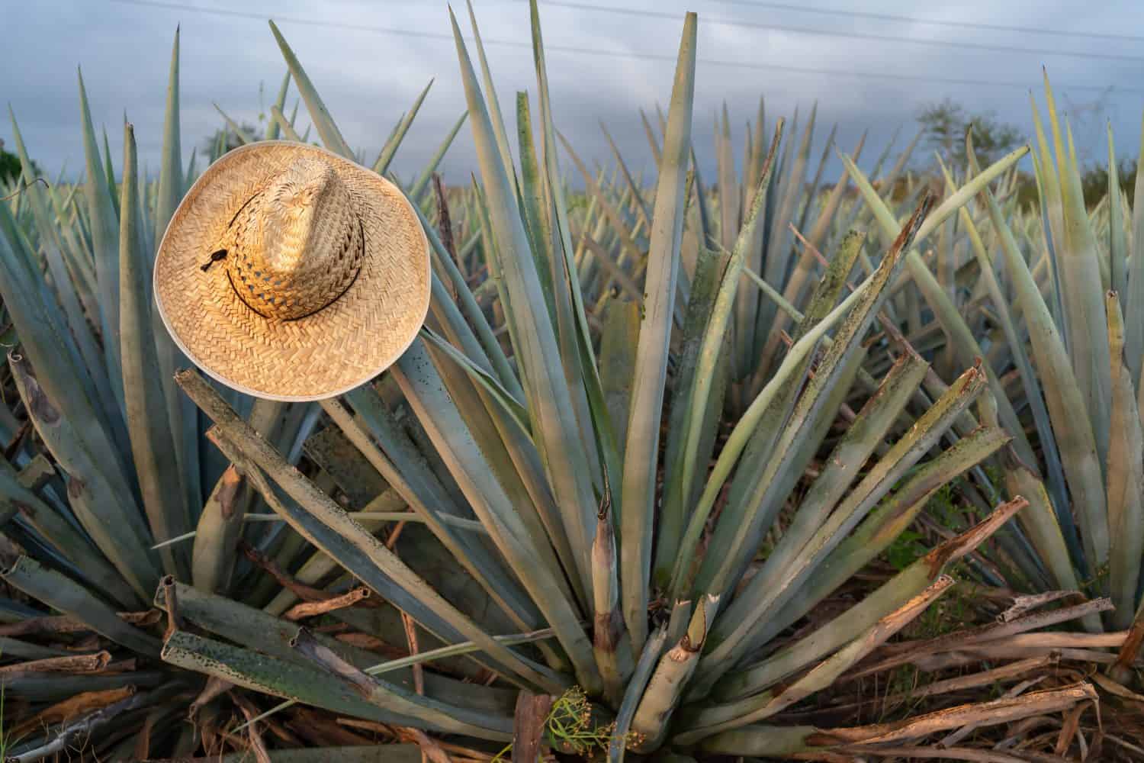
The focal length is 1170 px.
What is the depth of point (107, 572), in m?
1.720
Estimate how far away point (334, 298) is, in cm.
151.7
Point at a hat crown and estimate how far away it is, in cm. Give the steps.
Location: (297, 243)
Edges: (265, 317), (329, 164)
Size in the image = √((329 - 265)² + (317 - 164)²) = 166 px
Actual size ≈ 20.4 cm
Depth = focal length × actual size / size in the image = 1170 × 20.4 / 166 = 143.8 cm
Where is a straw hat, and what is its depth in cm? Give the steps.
Location: (292, 272)
Edges: (157, 258), (429, 288)
Size in the image = √((429 - 157)² + (288 - 258)²) = 274 px
Actual size ≈ 35.2 cm
Depth = focal length × actual size / size in the image = 1170 × 35.2 / 274 = 150.3 cm
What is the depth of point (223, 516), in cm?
157.2
